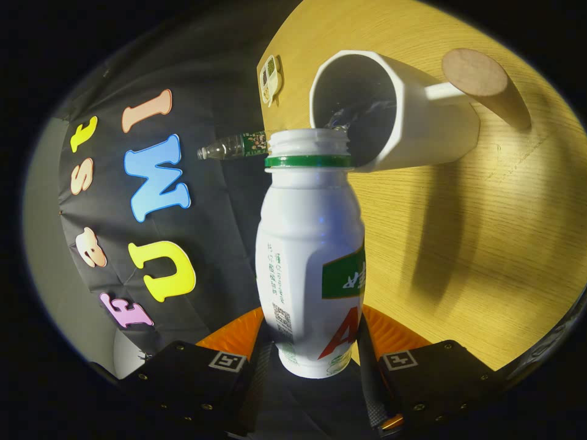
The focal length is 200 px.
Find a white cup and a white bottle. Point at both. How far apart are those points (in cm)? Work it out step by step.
White cup: pixel (424, 135), depth: about 7.4 cm
White bottle: pixel (310, 257), depth: about 7.5 cm
Gap in the image plane: about 8.2 cm
Depth gap = 7.5 - 7.4 = 0.1 cm
Distance = sqrt(gap in the image plane^2 + depth gap^2) = sqrt(8.2^2 + 0.1^2) = 8.2 cm
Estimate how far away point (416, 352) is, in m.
0.061
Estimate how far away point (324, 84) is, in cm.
10.0
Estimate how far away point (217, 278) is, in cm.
75.5
